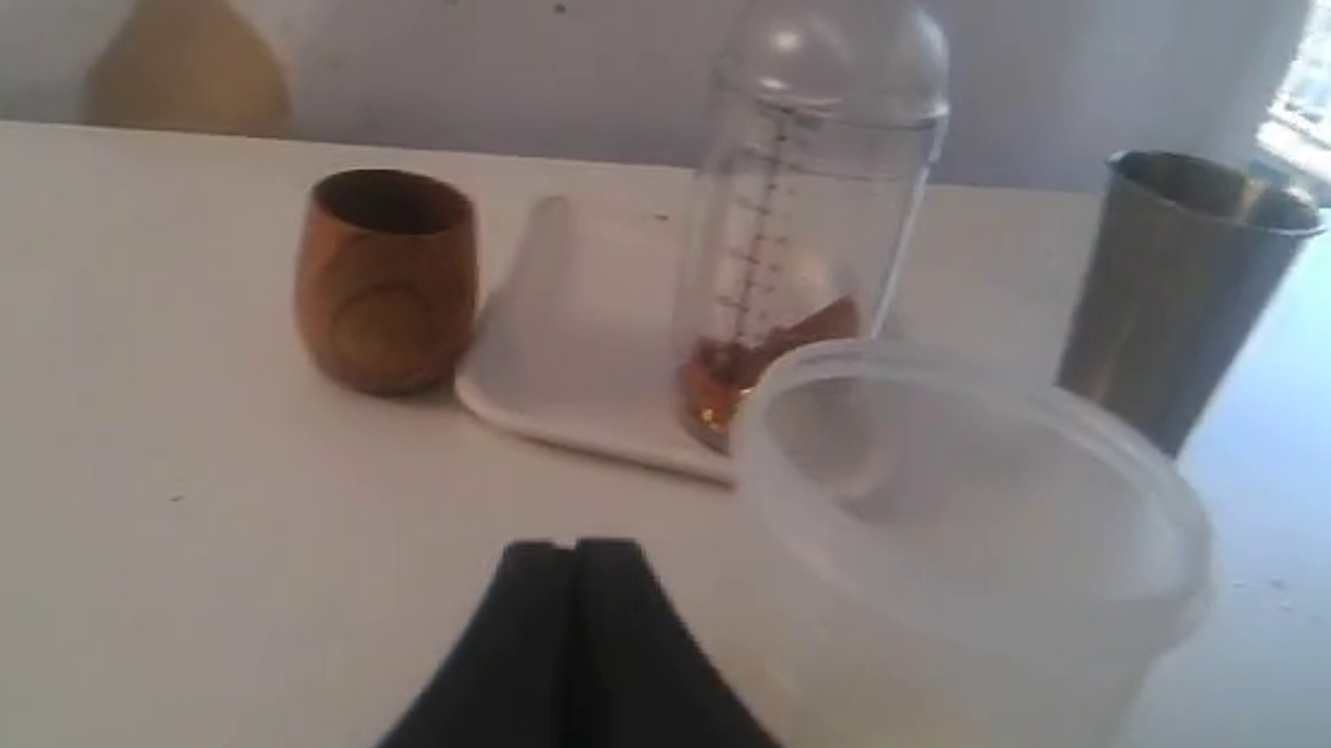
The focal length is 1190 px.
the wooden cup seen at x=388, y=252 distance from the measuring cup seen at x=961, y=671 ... 0.235 m.
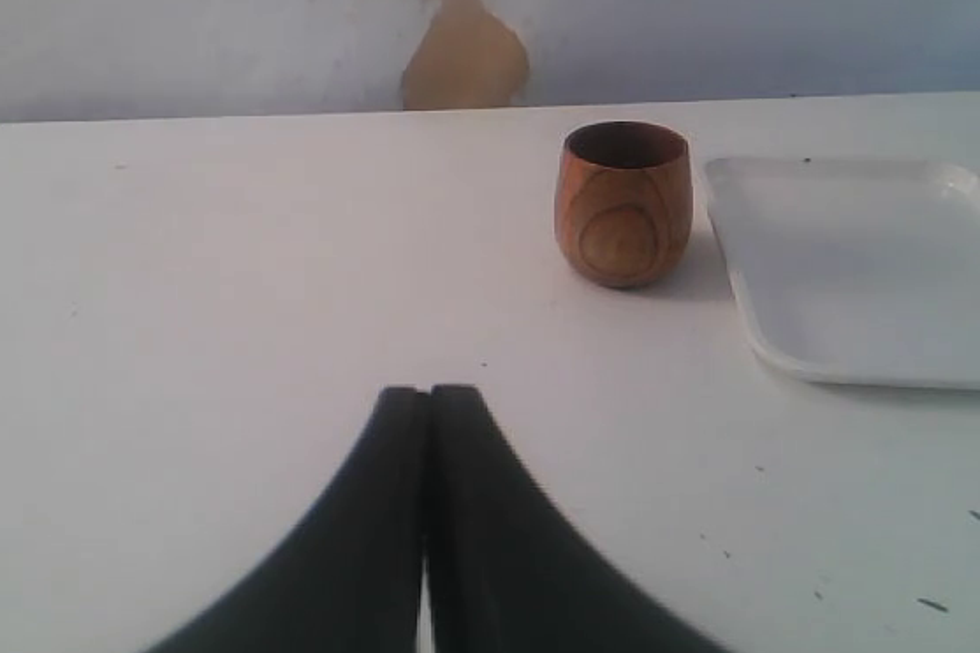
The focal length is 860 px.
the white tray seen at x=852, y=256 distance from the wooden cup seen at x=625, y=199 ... 0.150 m.
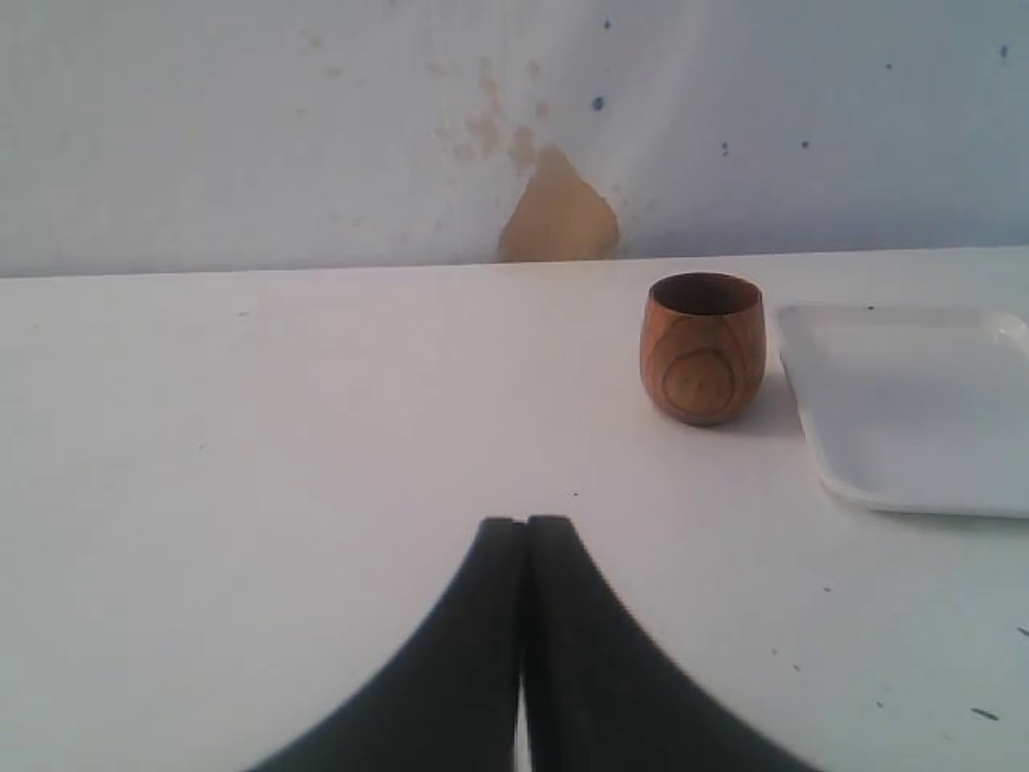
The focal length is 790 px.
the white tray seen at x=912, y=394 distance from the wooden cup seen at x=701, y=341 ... 0.154 m.
